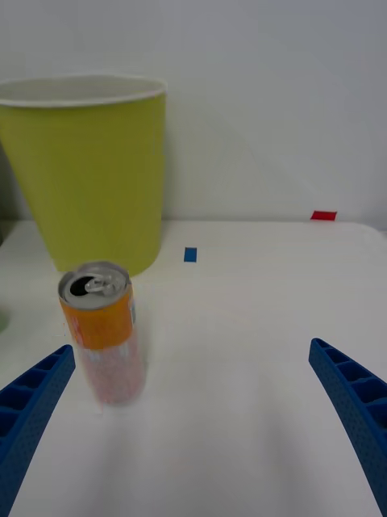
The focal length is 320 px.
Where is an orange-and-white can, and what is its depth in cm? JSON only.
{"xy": [98, 308], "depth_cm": 21.2}
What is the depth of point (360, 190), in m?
0.54
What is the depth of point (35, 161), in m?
0.31
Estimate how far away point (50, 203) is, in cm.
34.9
